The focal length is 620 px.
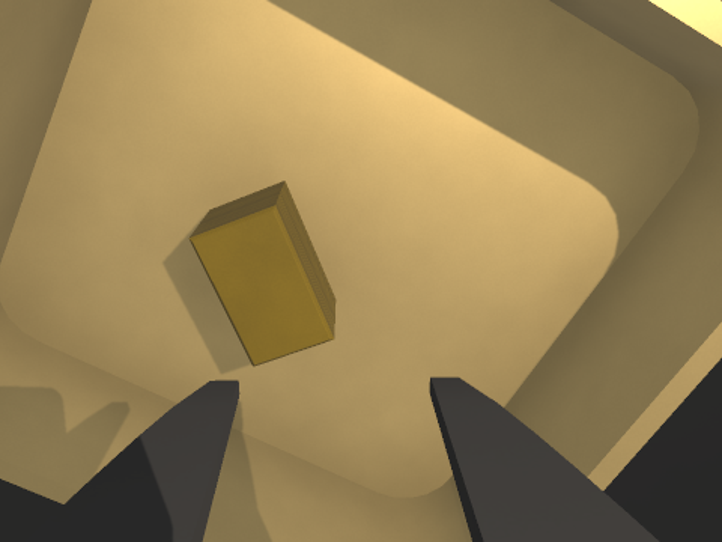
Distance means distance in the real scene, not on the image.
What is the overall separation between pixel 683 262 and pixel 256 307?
14.6 centimetres

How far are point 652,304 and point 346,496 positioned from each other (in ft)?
0.497

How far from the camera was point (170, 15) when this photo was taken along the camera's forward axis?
8.36 inches

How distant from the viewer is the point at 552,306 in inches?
10.13

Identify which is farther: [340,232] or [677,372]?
[340,232]

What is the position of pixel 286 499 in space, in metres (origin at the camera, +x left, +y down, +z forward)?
(0.031, 0.095, 0.256)

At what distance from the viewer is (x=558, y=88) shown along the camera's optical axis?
225mm

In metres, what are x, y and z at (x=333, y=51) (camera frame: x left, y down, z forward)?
(0.010, -0.078, 0.218)

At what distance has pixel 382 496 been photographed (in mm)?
291

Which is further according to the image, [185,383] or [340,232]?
[185,383]

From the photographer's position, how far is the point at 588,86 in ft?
0.740

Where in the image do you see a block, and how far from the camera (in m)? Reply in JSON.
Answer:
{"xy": [266, 274], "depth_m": 0.209}

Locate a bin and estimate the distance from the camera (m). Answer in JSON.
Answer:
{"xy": [420, 199], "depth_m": 0.239}

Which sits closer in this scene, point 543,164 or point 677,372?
point 677,372

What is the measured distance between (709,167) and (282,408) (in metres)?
0.192

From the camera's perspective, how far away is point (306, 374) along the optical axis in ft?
0.875

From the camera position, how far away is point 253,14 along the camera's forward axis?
213mm

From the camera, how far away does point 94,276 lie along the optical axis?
248 millimetres

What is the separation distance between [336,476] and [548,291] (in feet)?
0.417
